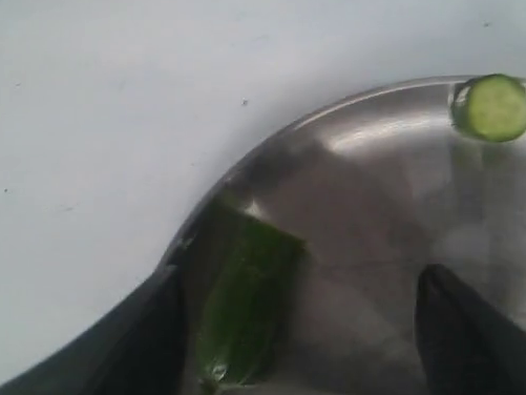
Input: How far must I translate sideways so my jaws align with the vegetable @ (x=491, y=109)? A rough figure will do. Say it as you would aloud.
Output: right: eight centimetres
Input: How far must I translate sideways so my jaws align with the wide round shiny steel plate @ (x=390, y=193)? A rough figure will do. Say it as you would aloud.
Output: right: four centimetres
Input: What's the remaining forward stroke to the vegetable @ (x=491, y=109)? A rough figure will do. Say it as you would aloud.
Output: ten centimetres
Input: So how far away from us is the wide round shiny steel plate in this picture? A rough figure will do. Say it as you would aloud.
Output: twenty-two centimetres
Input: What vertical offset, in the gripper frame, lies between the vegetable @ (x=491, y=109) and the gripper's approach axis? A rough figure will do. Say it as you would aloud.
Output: up: three centimetres
